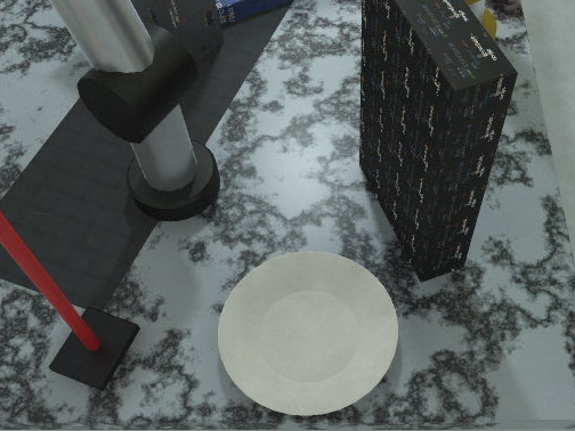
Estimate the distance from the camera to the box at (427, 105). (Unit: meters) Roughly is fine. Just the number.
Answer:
0.59
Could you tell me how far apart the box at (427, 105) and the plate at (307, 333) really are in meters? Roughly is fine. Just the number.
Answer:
0.29
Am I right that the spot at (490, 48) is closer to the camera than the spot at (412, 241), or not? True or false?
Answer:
true
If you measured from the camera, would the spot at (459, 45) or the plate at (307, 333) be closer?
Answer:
spot at (459, 45)
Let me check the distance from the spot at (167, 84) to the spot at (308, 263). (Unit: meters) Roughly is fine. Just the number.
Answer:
0.25
